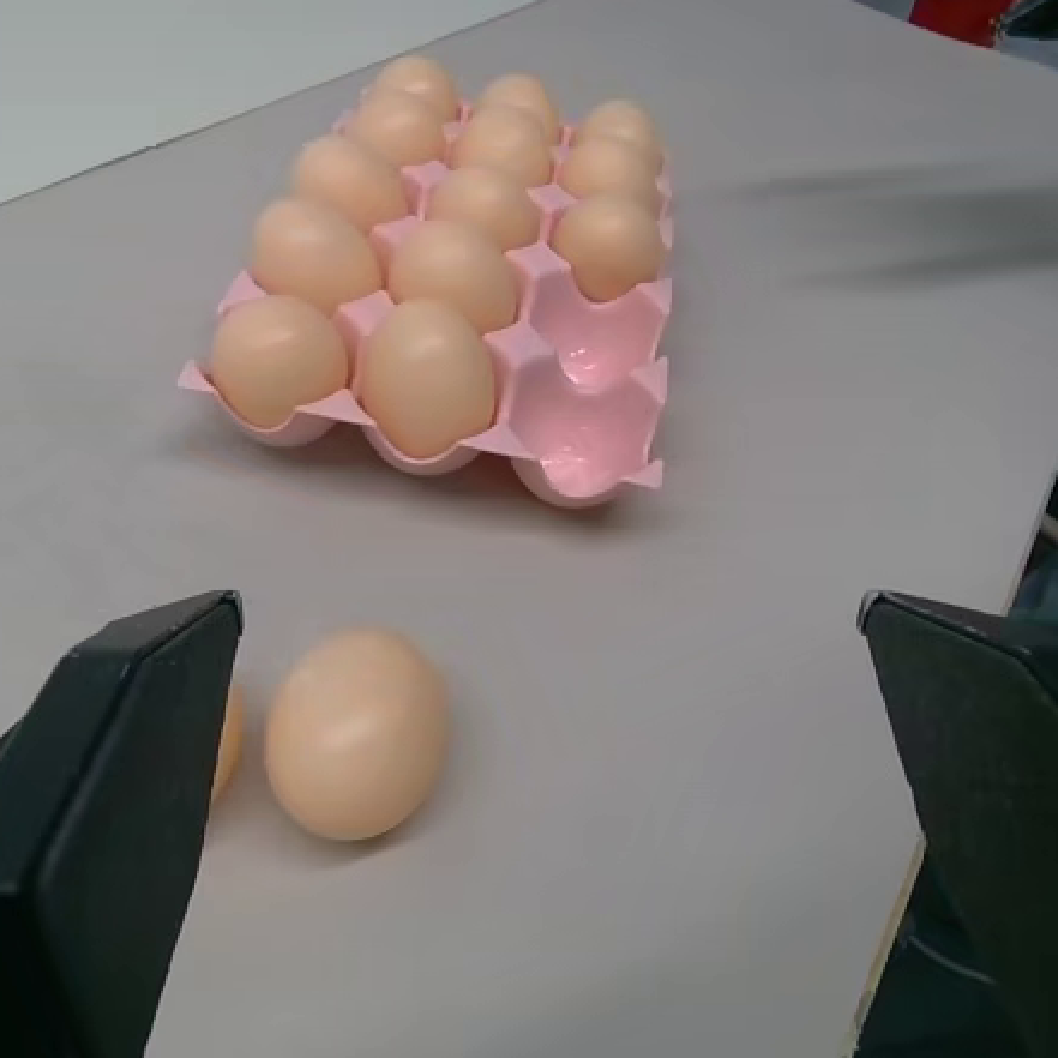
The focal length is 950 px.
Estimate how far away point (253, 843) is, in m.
0.19
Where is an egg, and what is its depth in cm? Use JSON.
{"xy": [358, 730], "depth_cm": 18.3}
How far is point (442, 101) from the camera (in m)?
0.38
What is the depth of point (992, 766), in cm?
8.1
